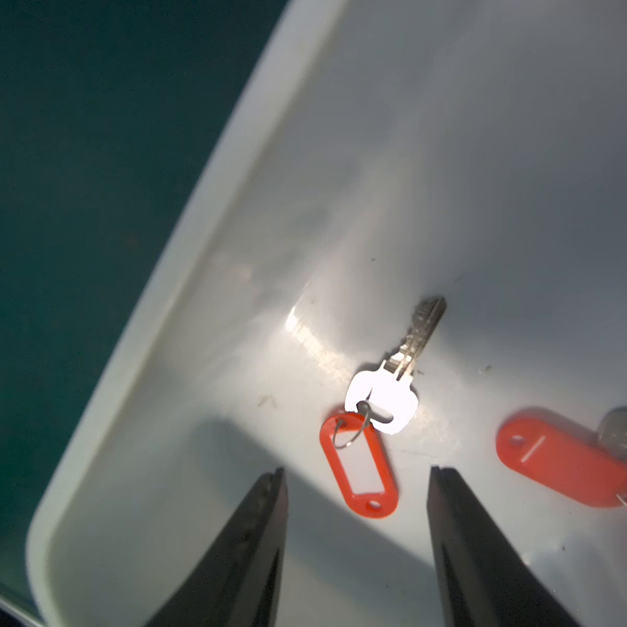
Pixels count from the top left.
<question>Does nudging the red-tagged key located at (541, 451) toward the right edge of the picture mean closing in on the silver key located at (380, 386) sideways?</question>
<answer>no</answer>
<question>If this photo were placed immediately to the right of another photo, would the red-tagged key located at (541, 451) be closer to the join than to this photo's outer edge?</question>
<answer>no</answer>
